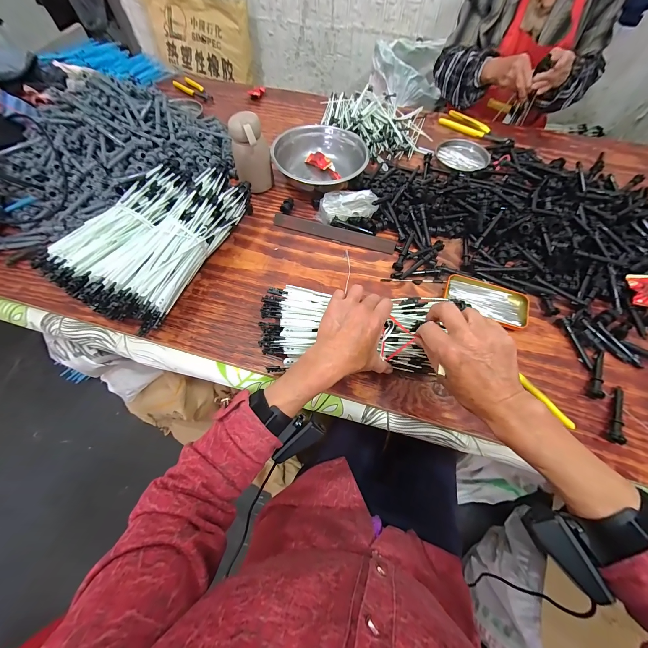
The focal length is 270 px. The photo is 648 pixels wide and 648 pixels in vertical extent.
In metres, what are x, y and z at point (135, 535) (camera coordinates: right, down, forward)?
(-0.166, 0.187, 0.241)

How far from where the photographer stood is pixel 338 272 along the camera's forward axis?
21.73 inches

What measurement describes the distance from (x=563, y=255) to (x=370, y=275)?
0.379 meters

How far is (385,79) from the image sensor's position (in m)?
1.241

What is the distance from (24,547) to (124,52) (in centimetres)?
198.8

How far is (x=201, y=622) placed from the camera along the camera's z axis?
0.191 meters

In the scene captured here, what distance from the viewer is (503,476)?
849 mm

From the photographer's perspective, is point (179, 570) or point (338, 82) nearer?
point (179, 570)

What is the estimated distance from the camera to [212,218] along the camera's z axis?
19.61 inches

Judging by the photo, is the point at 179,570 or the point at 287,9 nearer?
the point at 179,570

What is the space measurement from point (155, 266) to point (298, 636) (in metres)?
0.475

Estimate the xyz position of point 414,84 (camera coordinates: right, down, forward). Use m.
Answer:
(0.402, -1.059, 1.210)

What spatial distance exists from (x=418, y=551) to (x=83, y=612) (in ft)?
1.383

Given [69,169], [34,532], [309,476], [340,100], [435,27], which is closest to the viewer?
[309,476]

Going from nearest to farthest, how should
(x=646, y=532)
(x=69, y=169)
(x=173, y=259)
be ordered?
(x=646, y=532) < (x=173, y=259) < (x=69, y=169)

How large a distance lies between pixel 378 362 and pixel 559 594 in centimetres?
99.5

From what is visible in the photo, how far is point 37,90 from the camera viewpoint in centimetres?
73.7

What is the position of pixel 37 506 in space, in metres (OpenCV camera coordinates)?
(-1.163, 0.741, 1.107)

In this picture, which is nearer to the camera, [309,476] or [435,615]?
[435,615]

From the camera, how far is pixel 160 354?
492mm

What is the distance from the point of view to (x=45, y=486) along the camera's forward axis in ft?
3.727

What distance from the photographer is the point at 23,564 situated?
1.048 meters

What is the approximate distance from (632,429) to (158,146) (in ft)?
3.494
